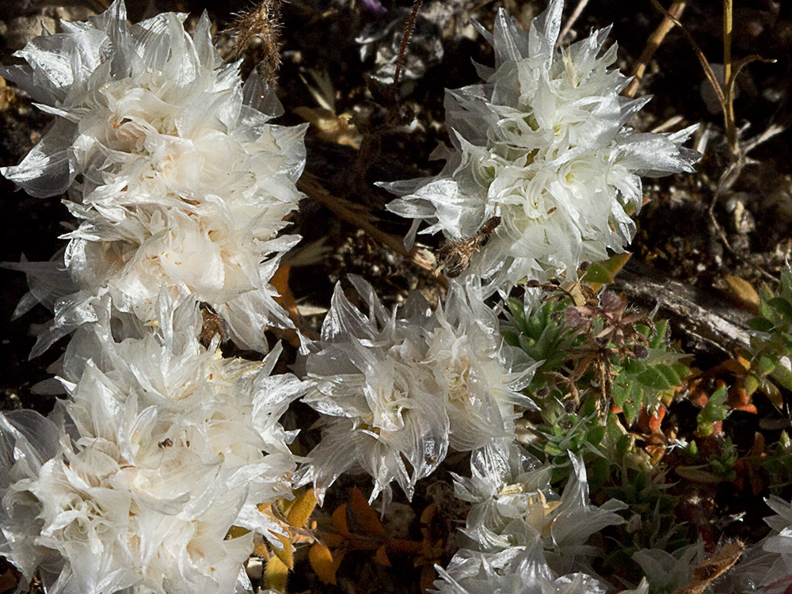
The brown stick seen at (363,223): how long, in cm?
Around 1.8 cm long.

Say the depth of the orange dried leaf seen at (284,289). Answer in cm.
Close to 11.5 cm.

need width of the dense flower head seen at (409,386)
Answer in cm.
Around 1.7 cm, I'd say.

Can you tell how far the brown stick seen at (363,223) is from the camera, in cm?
About 12.0 cm.

